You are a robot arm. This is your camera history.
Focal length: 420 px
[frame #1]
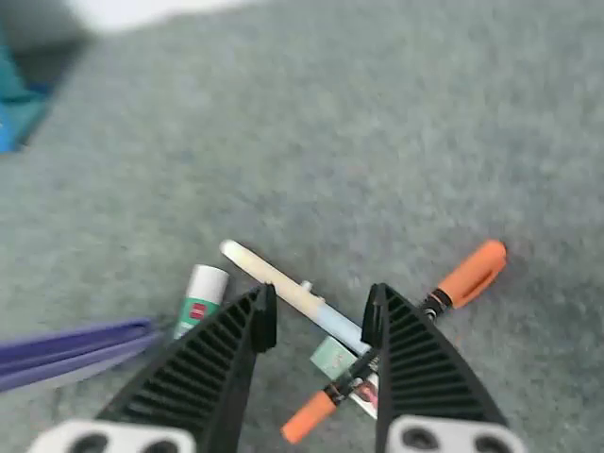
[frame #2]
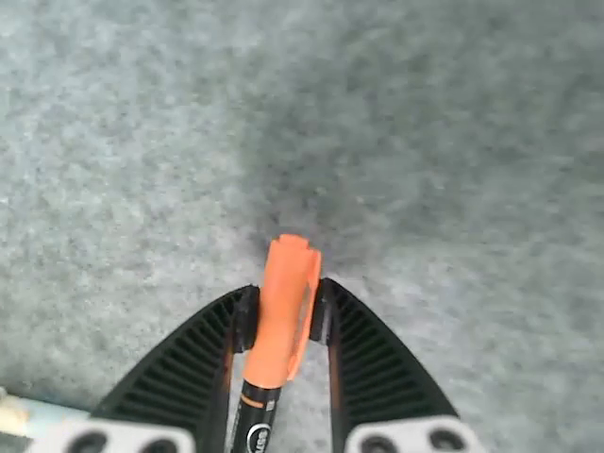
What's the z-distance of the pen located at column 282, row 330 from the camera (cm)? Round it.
12 cm

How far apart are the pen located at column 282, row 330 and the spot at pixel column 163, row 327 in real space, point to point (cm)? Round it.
5 cm

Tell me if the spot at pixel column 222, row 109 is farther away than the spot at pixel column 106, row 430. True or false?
true

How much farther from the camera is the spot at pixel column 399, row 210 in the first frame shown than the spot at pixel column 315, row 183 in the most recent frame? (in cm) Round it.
13 cm

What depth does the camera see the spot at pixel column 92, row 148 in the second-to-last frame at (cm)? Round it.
39 cm

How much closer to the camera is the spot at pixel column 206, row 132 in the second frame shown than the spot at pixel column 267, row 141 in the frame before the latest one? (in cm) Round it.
19 cm

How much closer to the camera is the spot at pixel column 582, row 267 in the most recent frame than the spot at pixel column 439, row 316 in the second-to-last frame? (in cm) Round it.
9 cm

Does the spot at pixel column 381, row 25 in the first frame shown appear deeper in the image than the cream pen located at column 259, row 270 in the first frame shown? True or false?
true

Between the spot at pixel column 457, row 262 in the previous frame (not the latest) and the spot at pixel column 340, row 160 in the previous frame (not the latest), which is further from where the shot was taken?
the spot at pixel column 340, row 160 in the previous frame (not the latest)

